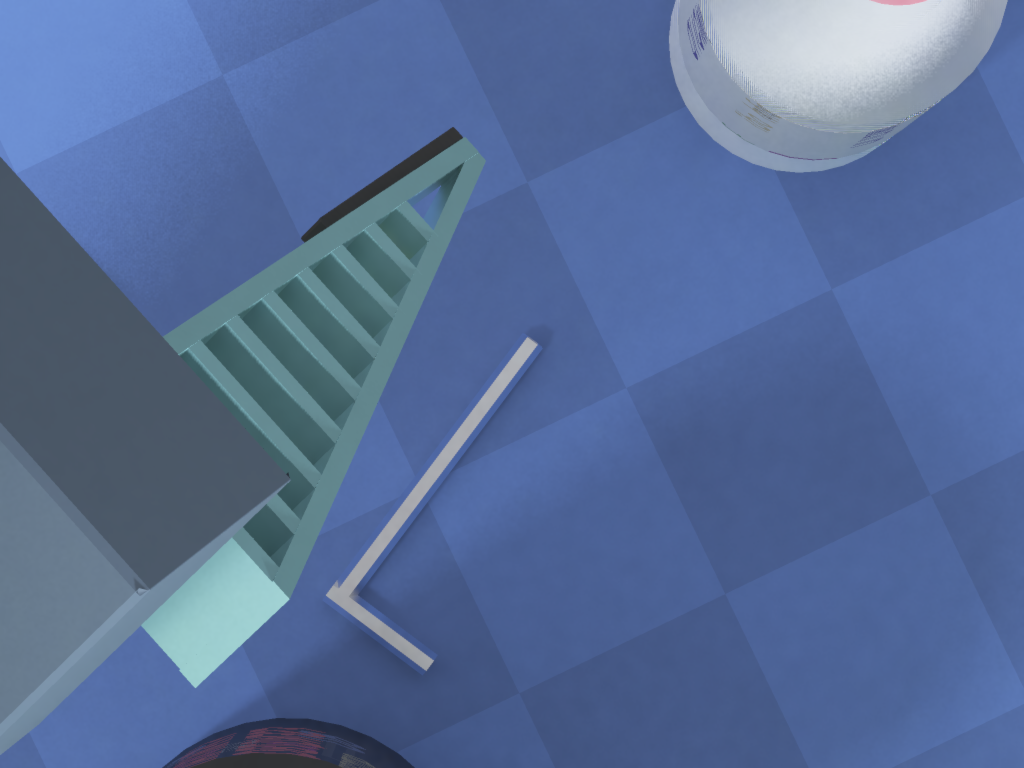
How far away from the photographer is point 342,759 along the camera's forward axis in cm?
88.1

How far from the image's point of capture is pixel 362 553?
0.987 metres

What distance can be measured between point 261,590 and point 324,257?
0.071 metres

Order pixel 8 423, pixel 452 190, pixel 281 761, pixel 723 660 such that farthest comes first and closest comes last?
pixel 723 660, pixel 281 761, pixel 452 190, pixel 8 423

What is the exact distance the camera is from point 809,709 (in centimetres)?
99.2

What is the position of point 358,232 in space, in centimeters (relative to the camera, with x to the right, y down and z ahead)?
(-2.2, -2.1, 61.1)

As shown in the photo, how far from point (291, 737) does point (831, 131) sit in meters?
0.170

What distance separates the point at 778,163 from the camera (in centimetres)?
97.6

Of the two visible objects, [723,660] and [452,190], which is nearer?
[452,190]

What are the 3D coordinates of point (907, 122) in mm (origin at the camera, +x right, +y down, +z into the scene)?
(81, -54, 893)

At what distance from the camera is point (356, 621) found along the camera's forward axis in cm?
98.6

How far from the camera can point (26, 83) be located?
99.2cm

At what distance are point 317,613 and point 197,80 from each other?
0.407 feet

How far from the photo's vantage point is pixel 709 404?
3.257ft

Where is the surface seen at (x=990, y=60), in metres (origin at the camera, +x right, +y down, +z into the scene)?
(0.109, -0.074, 0.995)

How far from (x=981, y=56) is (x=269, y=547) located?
1.093 feet

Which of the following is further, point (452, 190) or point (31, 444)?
point (452, 190)

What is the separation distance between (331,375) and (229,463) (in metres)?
0.062

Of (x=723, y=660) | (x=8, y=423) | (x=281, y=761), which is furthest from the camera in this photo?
(x=723, y=660)

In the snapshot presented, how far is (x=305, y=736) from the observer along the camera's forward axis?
0.921 m

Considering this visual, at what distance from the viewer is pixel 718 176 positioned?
3.261 feet

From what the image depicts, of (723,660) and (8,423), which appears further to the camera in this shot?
(723,660)

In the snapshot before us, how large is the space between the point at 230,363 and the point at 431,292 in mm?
416
